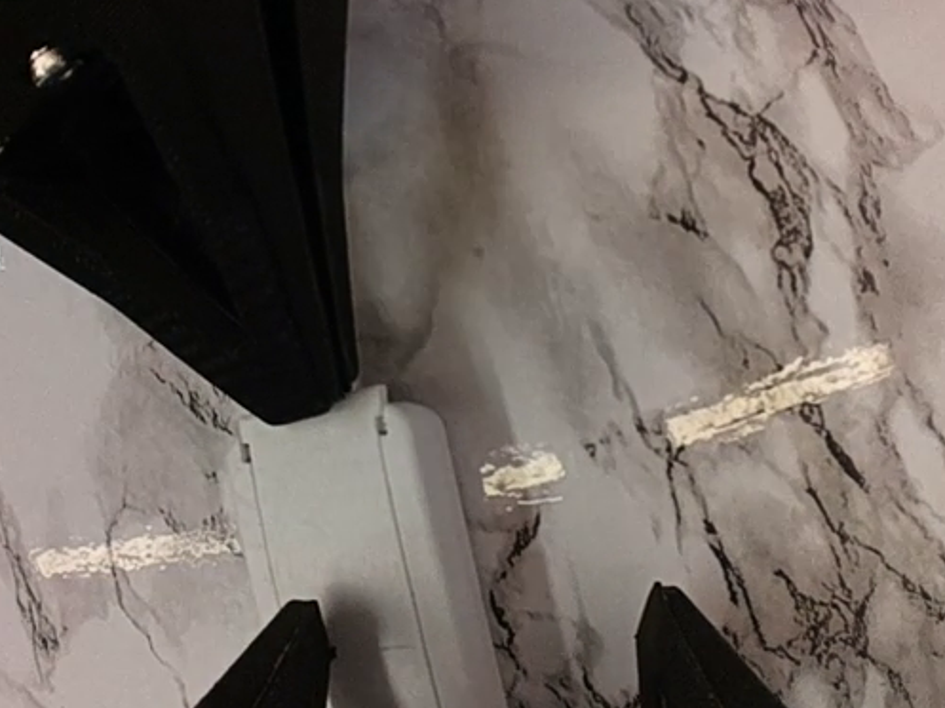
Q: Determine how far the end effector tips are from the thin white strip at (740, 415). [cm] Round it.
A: Roughly 6 centimetres
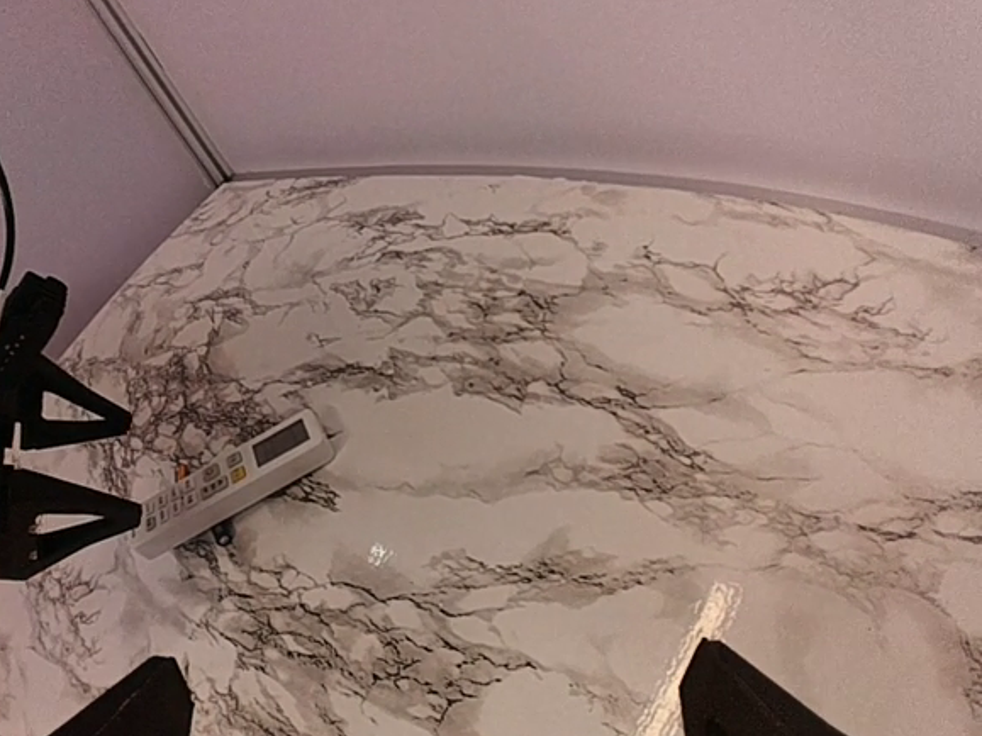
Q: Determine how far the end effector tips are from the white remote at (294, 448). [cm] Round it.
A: Roughly 27 centimetres
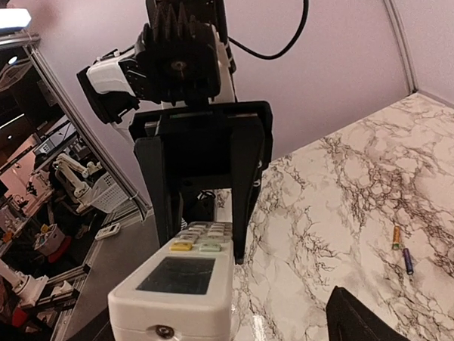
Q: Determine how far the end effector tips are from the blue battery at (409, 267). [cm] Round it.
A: Roughly 34 centimetres
